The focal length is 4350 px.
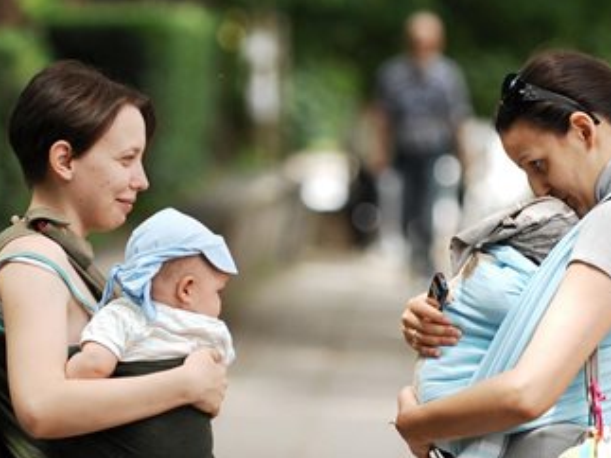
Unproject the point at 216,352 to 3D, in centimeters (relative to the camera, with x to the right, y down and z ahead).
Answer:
(-14, 20, 689)

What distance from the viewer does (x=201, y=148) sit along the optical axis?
133 feet

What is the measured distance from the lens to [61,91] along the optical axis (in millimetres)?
7171

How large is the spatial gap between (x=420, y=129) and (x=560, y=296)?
25.4 metres

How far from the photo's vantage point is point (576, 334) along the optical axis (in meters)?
6.86

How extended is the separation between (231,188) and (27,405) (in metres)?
31.4

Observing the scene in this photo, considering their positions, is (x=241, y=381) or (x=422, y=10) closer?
(x=241, y=381)

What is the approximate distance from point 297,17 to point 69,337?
42981 mm

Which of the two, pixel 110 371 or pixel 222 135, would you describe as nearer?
pixel 110 371

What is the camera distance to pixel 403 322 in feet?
24.6

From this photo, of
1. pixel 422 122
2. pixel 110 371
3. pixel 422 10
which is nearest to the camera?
pixel 110 371

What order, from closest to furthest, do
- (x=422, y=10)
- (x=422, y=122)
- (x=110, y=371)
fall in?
(x=110, y=371), (x=422, y=122), (x=422, y=10)

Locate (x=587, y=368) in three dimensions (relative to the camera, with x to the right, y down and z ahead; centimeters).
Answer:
(46, 23, 717)

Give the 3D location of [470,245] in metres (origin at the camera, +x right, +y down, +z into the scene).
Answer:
(0.28, 0.03, 7.39)

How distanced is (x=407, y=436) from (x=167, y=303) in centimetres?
65

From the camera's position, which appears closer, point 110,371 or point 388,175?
point 110,371

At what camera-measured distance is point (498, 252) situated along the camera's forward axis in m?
7.37

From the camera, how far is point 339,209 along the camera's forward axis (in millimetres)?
50188

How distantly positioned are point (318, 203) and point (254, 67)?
1.81 meters

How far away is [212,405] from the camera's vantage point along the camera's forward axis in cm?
687

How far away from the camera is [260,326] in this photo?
30390mm

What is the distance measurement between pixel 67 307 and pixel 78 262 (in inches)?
8.2

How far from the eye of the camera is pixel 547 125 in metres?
7.24
